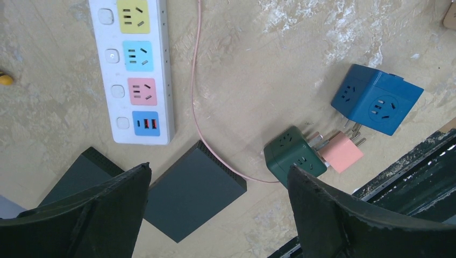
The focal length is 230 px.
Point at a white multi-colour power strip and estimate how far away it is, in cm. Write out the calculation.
Pixel: (128, 21)
Edges: (101, 74), (169, 69)
Size in pixels = √((169 - 101)² + (74 - 69)²) = 68 px
Real size ≈ 8.1 cm
Depth = focal length × real size / size in pixels = 230 × 8.1 / 68 = 27.4 cm
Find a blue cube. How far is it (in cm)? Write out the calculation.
Pixel: (376, 98)
Edges: (362, 124), (389, 74)
Size in pixels = √((389 - 362)² + (124 - 74)²) = 57 px
Real size ≈ 5.7 cm
Depth = focal length × real size / size in pixels = 230 × 5.7 / 57 = 23.0 cm
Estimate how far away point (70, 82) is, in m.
0.314
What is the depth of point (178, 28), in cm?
28.2
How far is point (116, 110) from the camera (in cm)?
29.4
